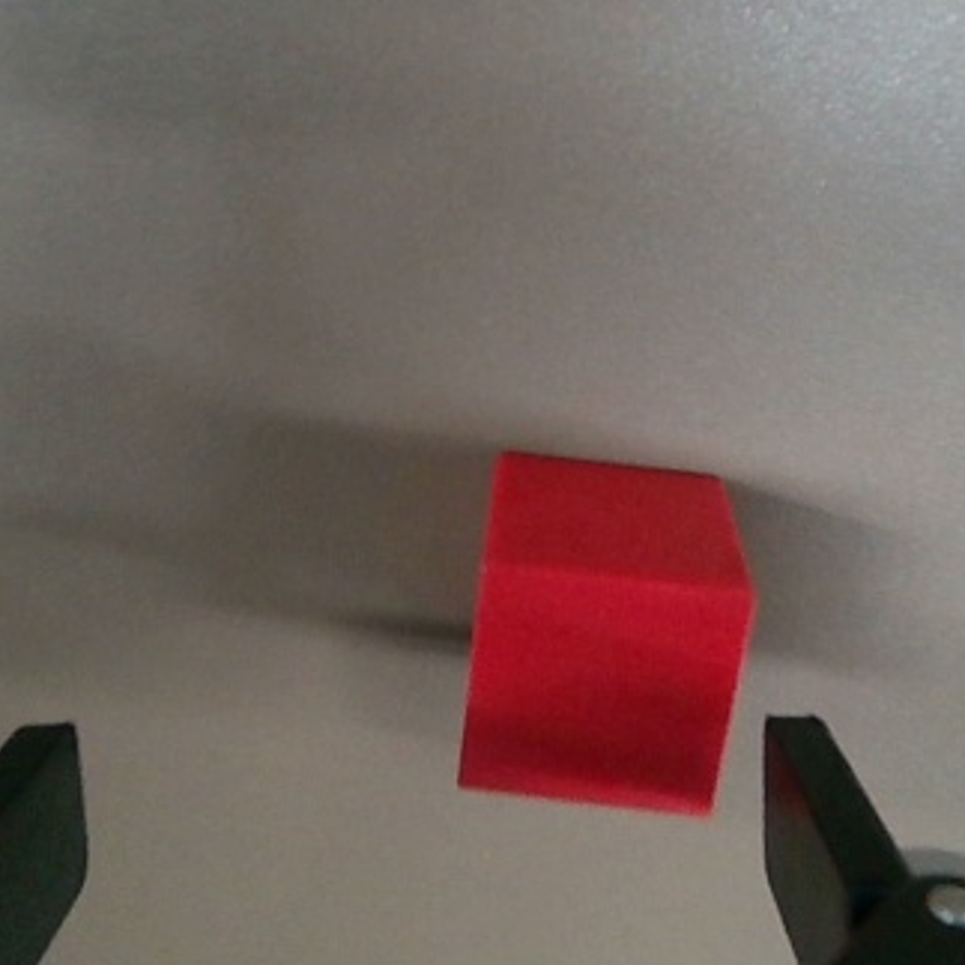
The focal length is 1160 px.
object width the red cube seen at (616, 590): 34 mm
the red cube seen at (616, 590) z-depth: 143 mm
